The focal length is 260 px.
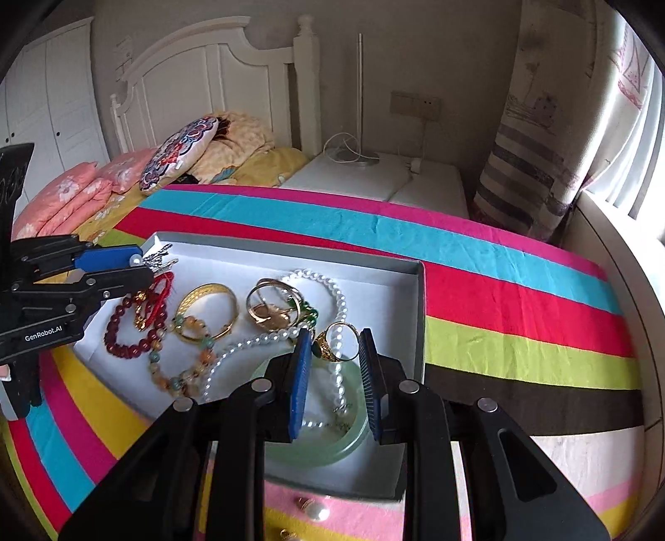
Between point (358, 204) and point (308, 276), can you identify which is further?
point (358, 204)

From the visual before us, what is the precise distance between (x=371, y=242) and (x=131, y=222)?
39.7 centimetres

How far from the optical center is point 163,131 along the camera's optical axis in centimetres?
105.9

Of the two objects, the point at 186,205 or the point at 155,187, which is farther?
the point at 155,187

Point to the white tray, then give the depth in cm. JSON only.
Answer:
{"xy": [418, 316], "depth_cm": 16.9}

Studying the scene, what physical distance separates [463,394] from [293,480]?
0.410 ft

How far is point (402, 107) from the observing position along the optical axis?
75.1 cm

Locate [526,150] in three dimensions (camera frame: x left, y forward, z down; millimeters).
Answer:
(-456, 428, -286)

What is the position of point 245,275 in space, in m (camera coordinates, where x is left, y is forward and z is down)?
(0.081, 0.233, 0.004)

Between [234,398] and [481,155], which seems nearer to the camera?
[234,398]

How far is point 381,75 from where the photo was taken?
2.264 ft

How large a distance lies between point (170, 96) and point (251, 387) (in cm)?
148.3

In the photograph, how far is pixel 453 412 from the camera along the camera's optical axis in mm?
69

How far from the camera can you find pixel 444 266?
24.0 cm

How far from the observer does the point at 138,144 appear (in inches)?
46.30

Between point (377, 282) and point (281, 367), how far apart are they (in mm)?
140

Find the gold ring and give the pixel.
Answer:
[337, 343]

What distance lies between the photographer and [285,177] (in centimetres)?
77.4

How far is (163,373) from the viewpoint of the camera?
15.7 centimetres
